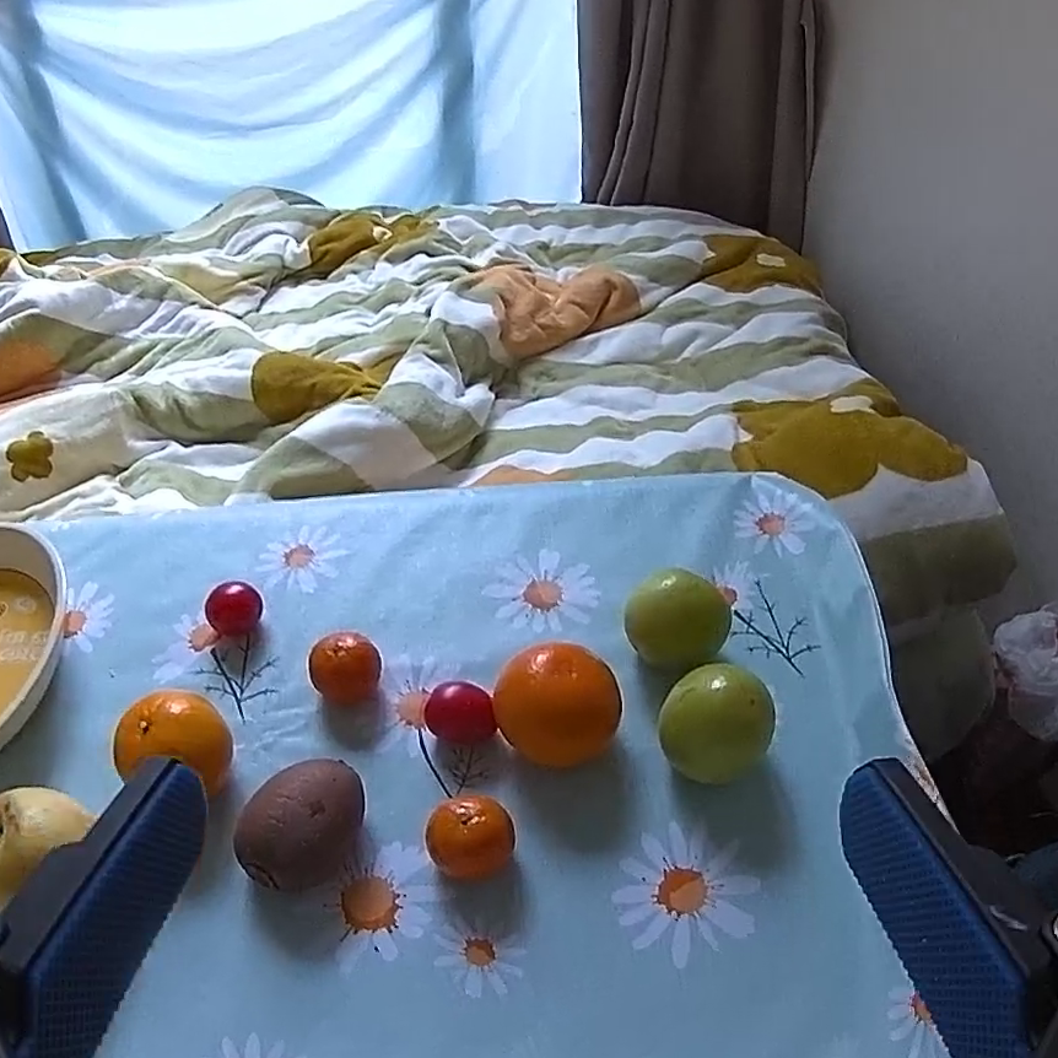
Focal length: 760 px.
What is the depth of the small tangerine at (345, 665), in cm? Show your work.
True span: about 3.7 cm
Edges: (345, 631), (345, 707)
Span in the image = 707 - 631 = 76 px
Depth = focal length * true span / span in the image = 760 * 3.7 / 76 = 37.0 cm
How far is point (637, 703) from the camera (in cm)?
36.7
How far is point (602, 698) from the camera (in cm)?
32.3
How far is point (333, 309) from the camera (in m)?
1.04
